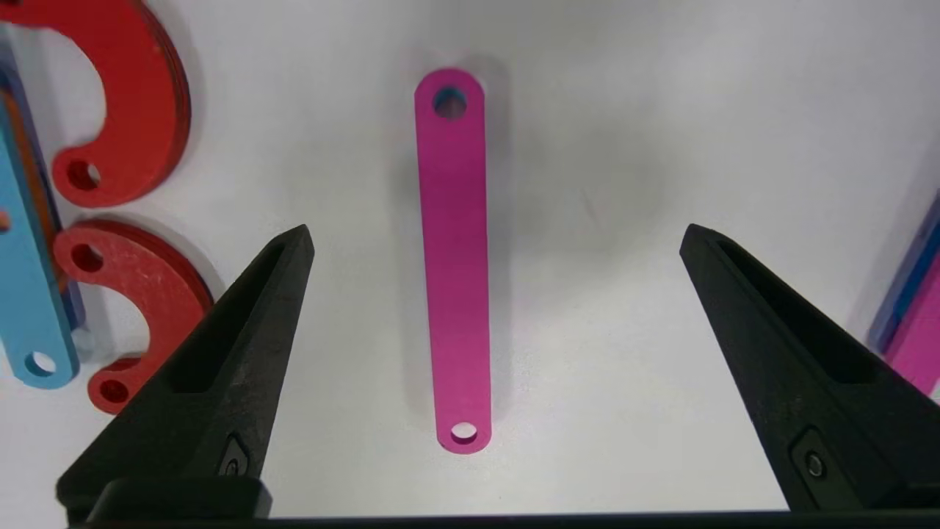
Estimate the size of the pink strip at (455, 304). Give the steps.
Real span ≈ 13.0 cm
Edges: (448, 69), (460, 452)
Span in pixels = √((460 - 448)² + (452 - 69)²) = 383 px
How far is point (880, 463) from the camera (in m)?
0.06
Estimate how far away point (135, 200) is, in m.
0.15
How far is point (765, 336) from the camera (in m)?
0.09
